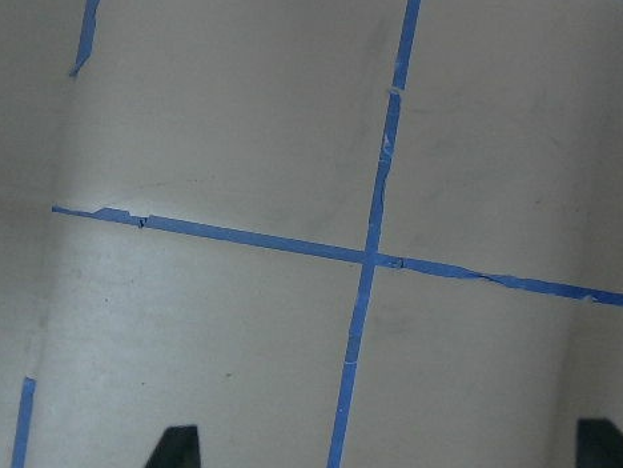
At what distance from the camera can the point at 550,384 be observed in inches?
19.14

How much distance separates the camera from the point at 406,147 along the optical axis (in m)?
0.475

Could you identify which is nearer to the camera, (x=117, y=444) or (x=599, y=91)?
(x=599, y=91)

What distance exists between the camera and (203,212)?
0.484 meters

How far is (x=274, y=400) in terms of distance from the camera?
0.493m

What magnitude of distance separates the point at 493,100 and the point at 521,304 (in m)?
0.161

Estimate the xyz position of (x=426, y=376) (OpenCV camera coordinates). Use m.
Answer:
(0.091, 0.112, 0.488)

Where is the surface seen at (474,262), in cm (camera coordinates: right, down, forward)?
(12.8, 2.2, 48.1)

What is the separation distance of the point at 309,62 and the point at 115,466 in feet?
1.149

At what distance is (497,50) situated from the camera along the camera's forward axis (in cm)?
46.8

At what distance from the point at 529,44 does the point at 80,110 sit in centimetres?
34.9

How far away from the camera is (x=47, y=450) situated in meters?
0.501

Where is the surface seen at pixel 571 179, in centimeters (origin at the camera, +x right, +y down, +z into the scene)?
(20.3, -4.2, 47.4)

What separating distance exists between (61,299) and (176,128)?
160mm

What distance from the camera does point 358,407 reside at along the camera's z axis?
0.492m

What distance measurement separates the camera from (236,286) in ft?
1.598

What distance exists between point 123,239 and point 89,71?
0.430 ft

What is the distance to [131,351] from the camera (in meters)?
0.493

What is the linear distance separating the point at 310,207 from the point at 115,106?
0.169 metres
